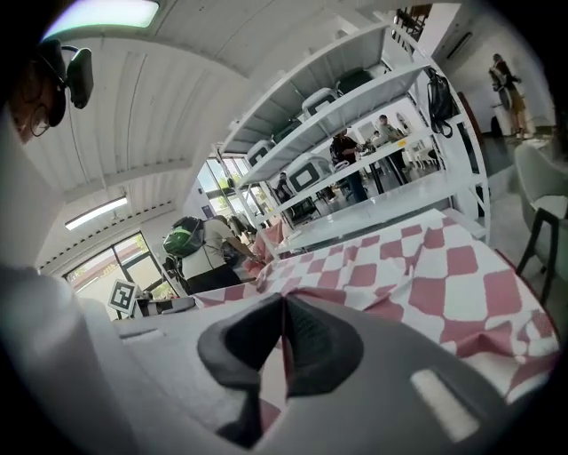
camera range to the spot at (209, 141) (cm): 202.1
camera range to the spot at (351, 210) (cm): 135.6
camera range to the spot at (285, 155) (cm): 124.0
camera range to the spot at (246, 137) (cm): 129.8
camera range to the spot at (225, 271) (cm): 116.7
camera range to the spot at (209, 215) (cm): 459.5
